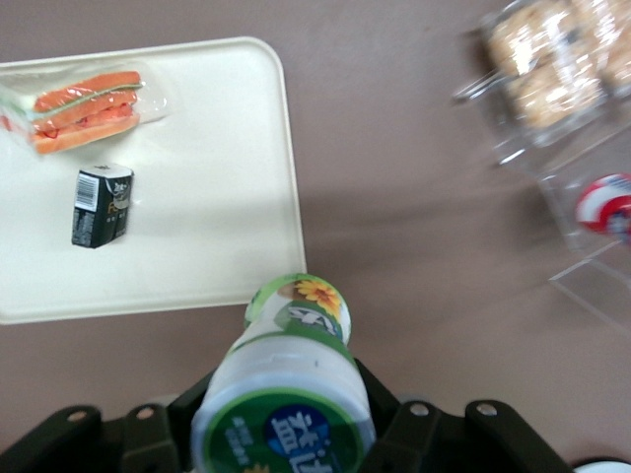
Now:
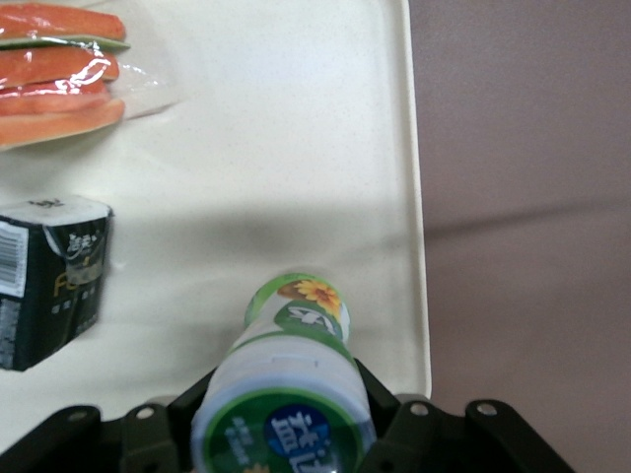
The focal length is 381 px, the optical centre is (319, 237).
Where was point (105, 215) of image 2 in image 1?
[130, 174]
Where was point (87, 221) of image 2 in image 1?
[122, 177]
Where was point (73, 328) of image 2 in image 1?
[114, 232]
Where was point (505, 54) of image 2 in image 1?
[338, 93]
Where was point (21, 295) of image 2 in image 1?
[94, 210]
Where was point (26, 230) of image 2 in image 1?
[98, 179]
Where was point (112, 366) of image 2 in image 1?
[133, 259]
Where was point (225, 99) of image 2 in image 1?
[192, 114]
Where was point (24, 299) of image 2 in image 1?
[96, 212]
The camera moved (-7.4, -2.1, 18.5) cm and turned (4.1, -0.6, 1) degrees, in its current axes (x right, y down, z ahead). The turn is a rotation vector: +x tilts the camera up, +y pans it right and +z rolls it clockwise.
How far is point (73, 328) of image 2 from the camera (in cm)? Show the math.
In image 1: (114, 232)
Lens distortion: small
With the camera's turn undone = (114, 232) rotated by (-4.1, 0.6, -1) degrees = (119, 263)
Shift in y = 263 − 328 = -65 px
Pixels from centre = 263 − 237 = 26 px
Depth = (focal length × move down − pixels from centre × move ahead) ÷ shift = (381 × (-2.1) − 26 × 18.5) ÷ (-65) = (-800.1 − 481) ÷ (-65) = -1281.1 ÷ (-65) = 19.7 cm
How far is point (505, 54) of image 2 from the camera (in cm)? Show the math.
In image 1: (338, 93)
Lens distortion: small
With the camera's turn undone = (338, 93) rotated by (-4.1, 0.6, -1) degrees = (339, 123)
Shift in x = 339 − 505 = -166 px
Pixels from centre = 339 − 319 = 20 px
Depth = (focal length × move right − pixels from centre × move ahead) ÷ shift = (381 × (-7.4) − 20 × 18.5) ÷ (-166) = (-2819.4 − 370) ÷ (-166) = -3189.4 ÷ (-166) = 19.2 cm
